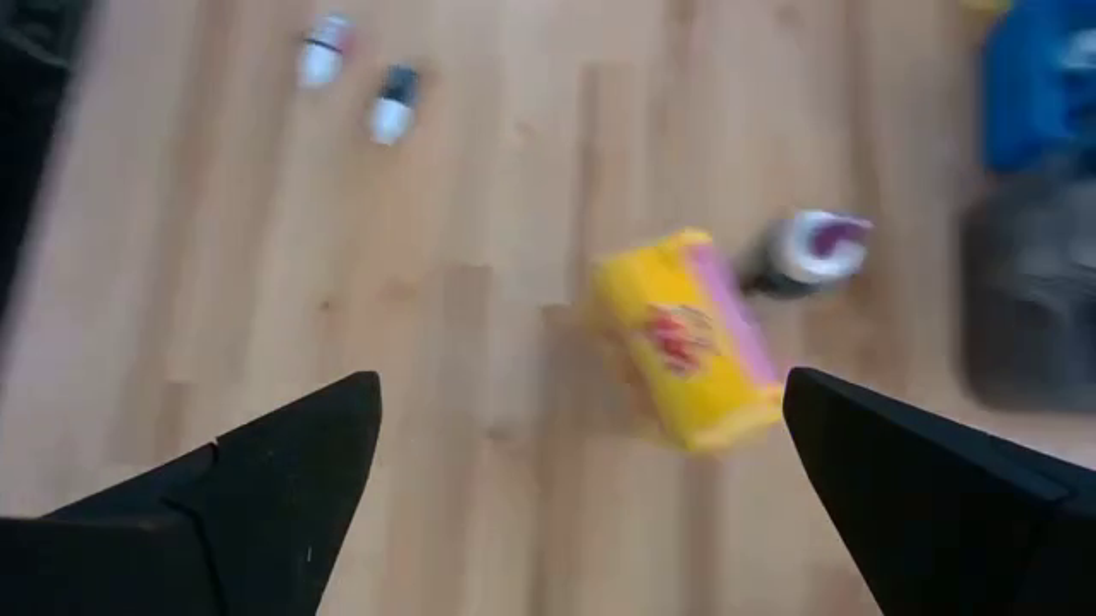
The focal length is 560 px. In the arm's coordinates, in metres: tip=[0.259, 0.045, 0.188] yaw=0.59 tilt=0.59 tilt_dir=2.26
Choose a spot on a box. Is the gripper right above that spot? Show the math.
Box: at (687, 343)
Where the gripper would land: (589, 422)
Error right in the picture ~ 0.032 m
Error up in the picture ~ 0.023 m
Picture right, in the arm's axes = (cos(yaw), sin(yaw)) = (cos(0.59), sin(0.59)) = (0.831, 0.556)
Picture up, in the arm's axes = (-sin(yaw), cos(yaw)) = (-0.556, 0.831)
Move = error right * picture right + error up * picture up = 0.032 * (0.831, 0.556) + 0.023 * (-0.556, 0.831) = (0.014, 0.037) m
Goal = tip + move = (0.259, 0.045) + (0.014, 0.037) = (0.273, 0.082) m
Distance to move = sqrt(0.014**2 + 0.037**2) = 0.040 m
Lined up (within 0.02 m)? 0.040 >= 0.02, so no
